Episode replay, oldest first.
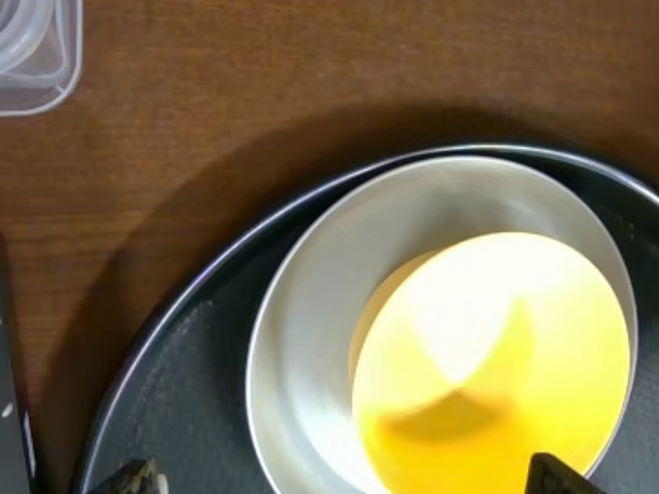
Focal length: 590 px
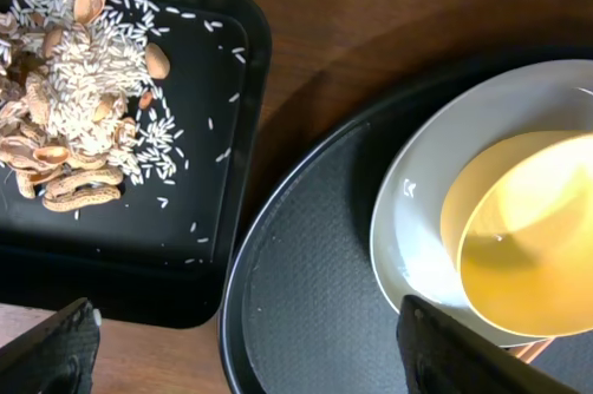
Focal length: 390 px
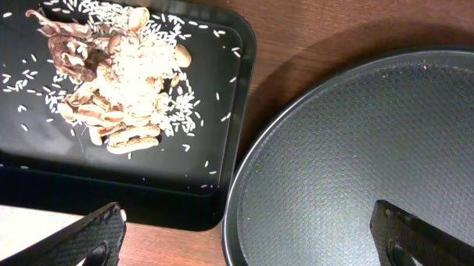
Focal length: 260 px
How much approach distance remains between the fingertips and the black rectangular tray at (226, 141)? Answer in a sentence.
For the fingertips to be even with the black rectangular tray at (226, 141), the arm must advance 14.1 cm.

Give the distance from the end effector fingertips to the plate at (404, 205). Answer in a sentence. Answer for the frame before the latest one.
The separation between the fingertips and the plate at (404, 205) measures 17.8 cm.

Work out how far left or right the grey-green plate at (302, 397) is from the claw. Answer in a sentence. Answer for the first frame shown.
Lining my fingers up with the grey-green plate at (302, 397) takes a sideways move of 2.0 cm to the left.

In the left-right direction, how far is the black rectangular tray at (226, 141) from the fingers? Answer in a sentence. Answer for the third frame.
Measured sideways from the fingers, the position of the black rectangular tray at (226, 141) is 2.2 cm to the left.

